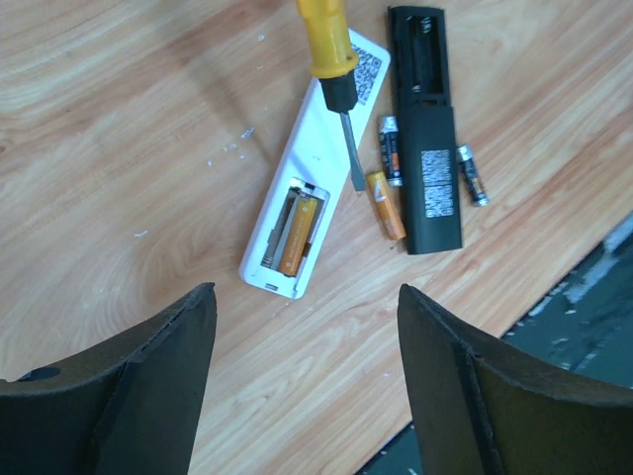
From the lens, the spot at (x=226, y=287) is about 24 centimeters away.
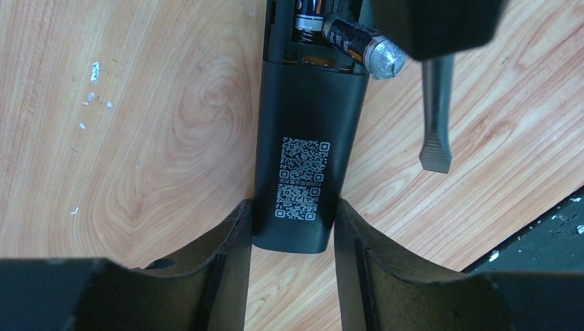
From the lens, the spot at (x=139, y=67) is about 12 centimeters away.
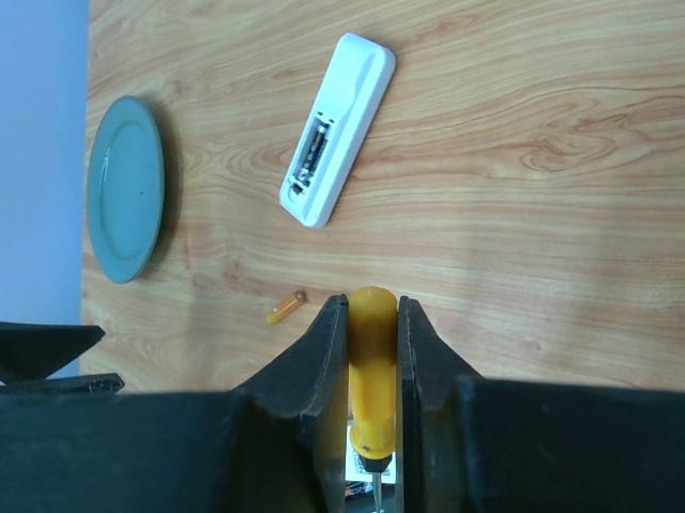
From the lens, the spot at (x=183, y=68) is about 50 centimeters away.
